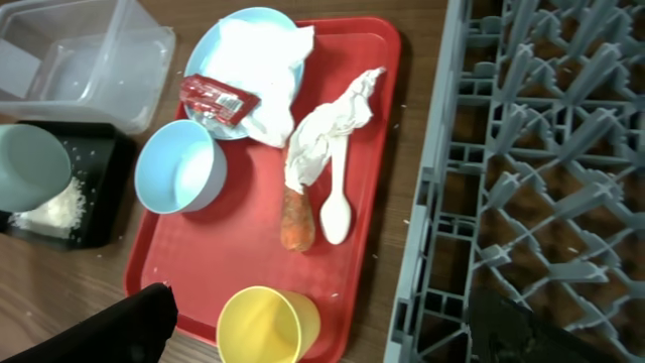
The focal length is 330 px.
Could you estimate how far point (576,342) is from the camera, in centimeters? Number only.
6.2
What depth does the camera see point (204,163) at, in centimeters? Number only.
43.4
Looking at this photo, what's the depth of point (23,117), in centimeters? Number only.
53.2
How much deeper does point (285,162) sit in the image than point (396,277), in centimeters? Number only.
7.3
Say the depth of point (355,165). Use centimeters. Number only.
36.4
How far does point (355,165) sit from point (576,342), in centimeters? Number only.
30.6
